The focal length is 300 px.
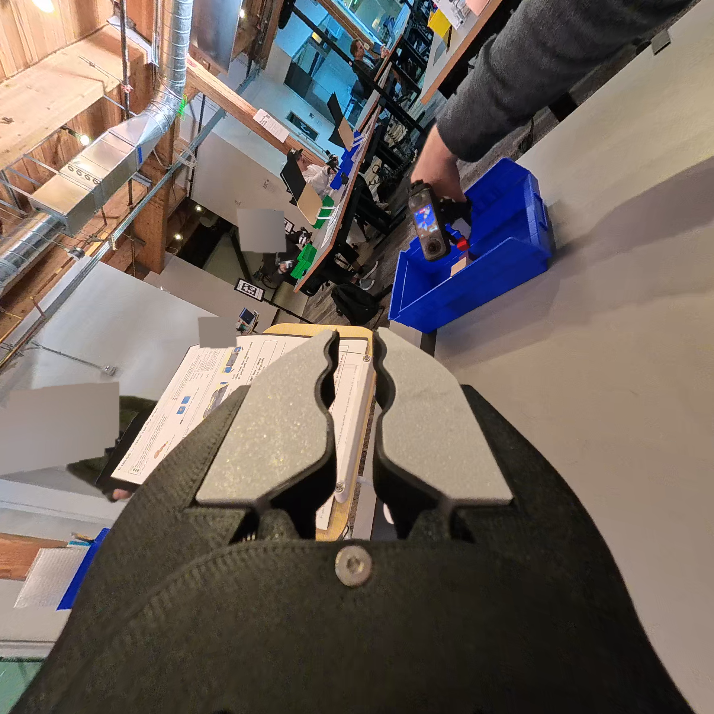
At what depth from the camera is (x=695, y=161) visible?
35.6cm

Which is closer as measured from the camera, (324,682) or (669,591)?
(324,682)

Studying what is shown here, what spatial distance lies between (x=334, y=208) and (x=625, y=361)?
2896 mm

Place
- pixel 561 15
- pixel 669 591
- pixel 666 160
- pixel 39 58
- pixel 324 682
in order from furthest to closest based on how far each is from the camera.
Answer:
pixel 39 58 → pixel 666 160 → pixel 561 15 → pixel 669 591 → pixel 324 682

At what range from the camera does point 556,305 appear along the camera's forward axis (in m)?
0.431

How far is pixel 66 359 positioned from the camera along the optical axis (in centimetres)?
360.7

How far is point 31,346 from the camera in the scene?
3458mm

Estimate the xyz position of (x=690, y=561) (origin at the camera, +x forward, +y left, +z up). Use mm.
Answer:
(237, -264, -162)

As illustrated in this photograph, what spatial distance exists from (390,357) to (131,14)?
5.367m

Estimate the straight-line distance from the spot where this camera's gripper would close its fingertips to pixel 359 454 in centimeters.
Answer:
30.9

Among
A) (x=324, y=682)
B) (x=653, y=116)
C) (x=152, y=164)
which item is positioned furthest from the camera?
(x=152, y=164)

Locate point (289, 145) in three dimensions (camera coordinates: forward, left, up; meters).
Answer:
(4.050, 0.918, 2.853)

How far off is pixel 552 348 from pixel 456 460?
0.419 m

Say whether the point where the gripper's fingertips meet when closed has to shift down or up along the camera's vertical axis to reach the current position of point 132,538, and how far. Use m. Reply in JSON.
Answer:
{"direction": "down", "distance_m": 0.044}

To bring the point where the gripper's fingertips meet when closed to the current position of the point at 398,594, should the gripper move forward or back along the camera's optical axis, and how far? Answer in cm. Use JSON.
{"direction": "back", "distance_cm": 9.7}

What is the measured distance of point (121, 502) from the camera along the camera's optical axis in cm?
298.6

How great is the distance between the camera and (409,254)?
730 millimetres

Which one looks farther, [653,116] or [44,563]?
[44,563]

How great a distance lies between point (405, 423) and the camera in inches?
3.15

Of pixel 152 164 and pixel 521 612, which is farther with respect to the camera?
pixel 152 164

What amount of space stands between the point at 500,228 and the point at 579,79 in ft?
0.838

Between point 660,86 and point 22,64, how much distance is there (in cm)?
446.2

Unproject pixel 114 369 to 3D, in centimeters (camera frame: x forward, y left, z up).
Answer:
(379.5, 307.4, -15.8)

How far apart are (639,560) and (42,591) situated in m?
1.679

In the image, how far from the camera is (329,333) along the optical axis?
4.72 inches

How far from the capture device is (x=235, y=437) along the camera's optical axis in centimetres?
7.6

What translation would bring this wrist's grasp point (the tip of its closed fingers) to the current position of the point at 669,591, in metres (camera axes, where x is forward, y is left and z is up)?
(0.097, -0.250, -0.198)
